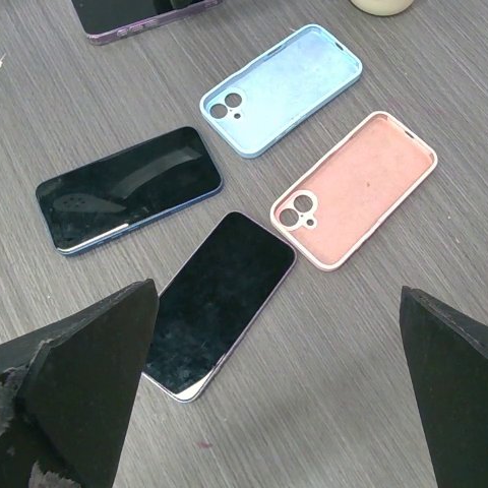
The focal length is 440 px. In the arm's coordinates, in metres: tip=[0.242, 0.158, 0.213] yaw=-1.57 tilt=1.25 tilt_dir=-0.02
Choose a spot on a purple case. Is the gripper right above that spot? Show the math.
Purple case: at (139, 24)
Spot straight below the gripper: (265, 361)
Error right in the picture ≈ -0.131 m
Error up in the picture ≈ 0.319 m
Picture right, in the arm's axes = (cos(yaw), sin(yaw)) = (cos(-1.57), sin(-1.57)) = (0.001, -1.000)
Picture up, in the arm's axes = (-sin(yaw), cos(yaw)) = (1.000, 0.001)
Move = error right × picture right + error up × picture up = -0.131 × (0.001, -1.000) + 0.319 × (1.000, 0.001) = (0.319, 0.131) m
New position = tip + move = (0.242, 0.158) + (0.319, 0.131) = (0.561, 0.289) m
Distance to move = √(0.319² + 0.131²) = 0.345 m
Lined up (within 0.02 m)? 0.345 ≥ 0.02, so no
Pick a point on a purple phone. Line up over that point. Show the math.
Purple phone: at (109, 24)
Spot straight below the gripper: (265, 361)
Error right in the picture ≈ -0.159 m
Error up in the picture ≈ 0.315 m
Picture right, in the arm's axes = (cos(yaw), sin(yaw)) = (cos(-1.57), sin(-1.57)) = (0.001, -1.000)
Picture up, in the arm's axes = (-sin(yaw), cos(yaw)) = (1.000, 0.001)
Move = error right × picture right + error up × picture up = -0.159 × (0.001, -1.000) + 0.315 × (1.000, 0.001) = (0.315, 0.159) m
New position = tip + move = (0.242, 0.158) + (0.315, 0.159) = (0.557, 0.317) m
Distance to move = √(0.315² + 0.159²) = 0.353 m
Already lined up (within 0.02 m)? 0.353 ≥ 0.02, so no
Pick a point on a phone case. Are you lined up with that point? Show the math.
Phone case: at (267, 97)
Spot straight below the gripper: (265, 361)
Error right in the picture ≈ -0.003 m
Error up in the picture ≈ 0.239 m
Picture right, in the arm's axes = (cos(yaw), sin(yaw)) = (cos(-1.57), sin(-1.57)) = (0.001, -1.000)
Picture up, in the arm's axes = (-sin(yaw), cos(yaw)) = (1.000, 0.001)
Move = error right × picture right + error up × picture up = -0.003 × (0.001, -1.000) + 0.239 × (1.000, 0.001) = (0.239, 0.003) m
New position = tip + move = (0.242, 0.158) + (0.239, 0.003) = (0.481, 0.161) m
Distance to move = √(0.239² + 0.003²) = 0.239 m
Lined up (within 0.02 m)? 0.239 ≥ 0.02, so no
